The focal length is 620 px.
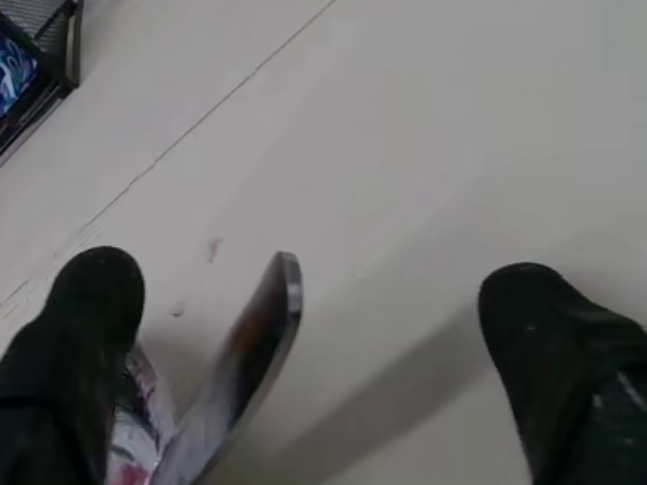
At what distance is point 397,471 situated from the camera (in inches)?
4.31

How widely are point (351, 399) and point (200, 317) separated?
0.203ft

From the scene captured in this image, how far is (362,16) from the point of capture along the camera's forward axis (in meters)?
0.208

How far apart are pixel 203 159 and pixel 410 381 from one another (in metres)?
0.133

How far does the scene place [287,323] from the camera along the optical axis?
87 mm

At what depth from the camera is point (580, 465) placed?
7.8 centimetres

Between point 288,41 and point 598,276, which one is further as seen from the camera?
point 288,41

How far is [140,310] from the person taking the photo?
0.102 meters

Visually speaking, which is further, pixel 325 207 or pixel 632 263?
pixel 325 207

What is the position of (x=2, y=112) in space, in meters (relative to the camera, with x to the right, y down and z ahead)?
(-0.212, -0.086, 0.391)

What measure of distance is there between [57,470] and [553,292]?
2.81 inches

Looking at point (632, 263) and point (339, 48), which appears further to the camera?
point (339, 48)

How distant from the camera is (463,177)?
14.0 centimetres

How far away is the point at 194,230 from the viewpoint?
0.198m

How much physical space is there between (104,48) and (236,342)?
0.358 m

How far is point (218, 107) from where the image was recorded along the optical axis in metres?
0.239

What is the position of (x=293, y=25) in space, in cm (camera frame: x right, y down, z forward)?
(-1.2, -8.2, 23.8)
